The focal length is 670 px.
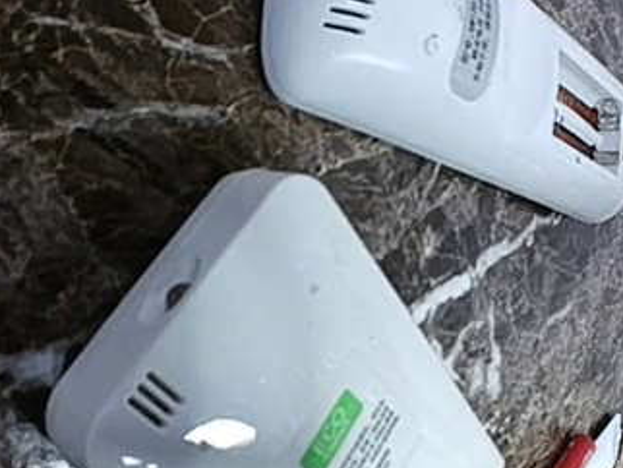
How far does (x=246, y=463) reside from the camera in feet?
0.303

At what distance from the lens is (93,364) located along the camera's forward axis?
8.4 centimetres

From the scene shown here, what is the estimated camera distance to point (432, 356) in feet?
0.403

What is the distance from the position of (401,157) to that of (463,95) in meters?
0.024

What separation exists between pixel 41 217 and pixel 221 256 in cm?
2.6

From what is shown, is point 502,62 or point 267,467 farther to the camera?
point 502,62

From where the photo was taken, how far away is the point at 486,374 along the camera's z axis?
0.562 feet

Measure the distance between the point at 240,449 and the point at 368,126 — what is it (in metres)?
0.059

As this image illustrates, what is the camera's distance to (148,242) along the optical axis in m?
0.099

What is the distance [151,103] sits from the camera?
97 millimetres

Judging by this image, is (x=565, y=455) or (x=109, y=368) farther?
(x=565, y=455)

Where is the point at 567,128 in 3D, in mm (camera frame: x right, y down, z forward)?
(62, -25, 152)

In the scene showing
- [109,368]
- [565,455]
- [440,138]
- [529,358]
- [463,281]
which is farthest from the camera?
[565,455]

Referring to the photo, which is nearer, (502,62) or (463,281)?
(502,62)

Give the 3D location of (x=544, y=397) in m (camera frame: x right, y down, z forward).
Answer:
(0.075, 0.052, 0.200)

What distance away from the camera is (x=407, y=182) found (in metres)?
0.141

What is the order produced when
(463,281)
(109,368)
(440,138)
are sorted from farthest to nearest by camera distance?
(463,281) → (440,138) → (109,368)

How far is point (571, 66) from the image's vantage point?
0.501 ft

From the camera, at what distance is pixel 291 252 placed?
9.6 centimetres

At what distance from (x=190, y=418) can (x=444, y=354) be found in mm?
86

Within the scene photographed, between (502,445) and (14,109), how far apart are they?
16.1cm

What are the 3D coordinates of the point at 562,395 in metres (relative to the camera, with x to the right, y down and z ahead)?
(0.085, 0.054, 0.210)
